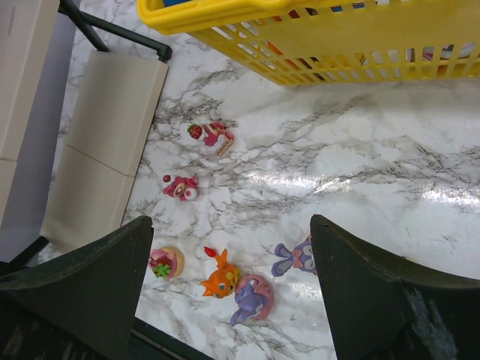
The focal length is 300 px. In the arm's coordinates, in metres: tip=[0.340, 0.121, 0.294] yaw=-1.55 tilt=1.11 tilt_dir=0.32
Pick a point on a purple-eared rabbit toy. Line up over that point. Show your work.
Purple-eared rabbit toy: at (301, 258)
Where the gripper would land: (344, 224)
Error right in the image ≈ -0.043 m
Error up in the image ≈ -0.041 m
Image right, in the arm's axes = (cos(yaw), sin(yaw)) = (cos(-1.55), sin(-1.55)) = (0.021, -1.000)
Image up, in the arm's axes = (-sin(yaw), cos(yaw)) = (1.000, 0.021)
Move = error right × image right + error up × image up = -0.043 × (0.021, -1.000) + (-0.041) × (1.000, 0.021) = (-0.042, 0.042) m
Goal = tip + move = (0.340, 0.121) + (-0.042, 0.042) = (0.298, 0.163) m
Length of the move = √((-0.042)² + 0.042²) = 0.059 m
Lined up before the move (within 0.02 m)? 0.059 ≥ 0.02, so no
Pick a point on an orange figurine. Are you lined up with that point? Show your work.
Orange figurine: at (220, 284)
Where the gripper would land: (344, 224)
Error right in the image ≈ -0.159 m
Error up in the image ≈ -0.081 m
Image right, in the arm's axes = (cos(yaw), sin(yaw)) = (cos(-1.55), sin(-1.55)) = (0.021, -1.000)
Image up, in the arm's axes = (-sin(yaw), cos(yaw)) = (1.000, 0.021)
Move = error right × image right + error up × image up = -0.159 × (0.021, -1.000) + (-0.081) × (1.000, 0.021) = (-0.084, 0.157) m
Goal = tip + move = (0.340, 0.121) + (-0.084, 0.157) = (0.256, 0.278) m
Length of the move = √((-0.084)² + 0.157²) = 0.178 m
Lined up (within 0.02 m)? 0.178 ≥ 0.02, so no
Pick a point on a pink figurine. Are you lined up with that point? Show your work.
Pink figurine: at (182, 187)
Where the gripper would land: (344, 224)
Error right in the image ≈ -0.244 m
Error up in the image ≈ 0.062 m
Image right, in the arm's axes = (cos(yaw), sin(yaw)) = (cos(-1.55), sin(-1.55)) = (0.021, -1.000)
Image up, in the arm's axes = (-sin(yaw), cos(yaw)) = (1.000, 0.021)
Move = error right × image right + error up × image up = -0.244 × (0.021, -1.000) + 0.062 × (1.000, 0.021) = (0.057, 0.245) m
Goal = tip + move = (0.340, 0.121) + (0.057, 0.245) = (0.397, 0.366) m
Length of the move = √(0.057² + 0.245²) = 0.252 m
Lined up (within 0.02 m)? 0.252 ≥ 0.02, so no
